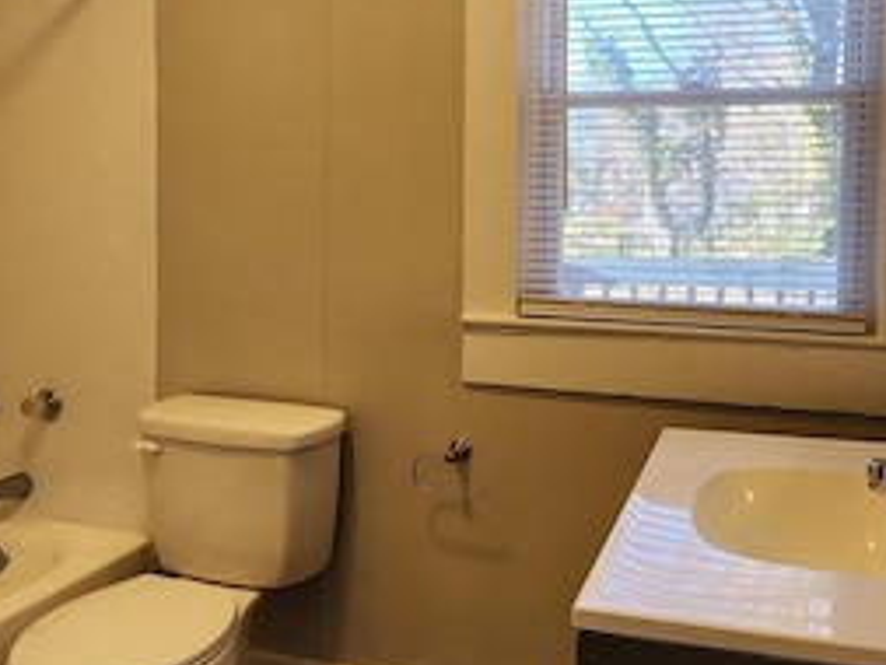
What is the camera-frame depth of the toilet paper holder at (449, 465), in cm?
187.6
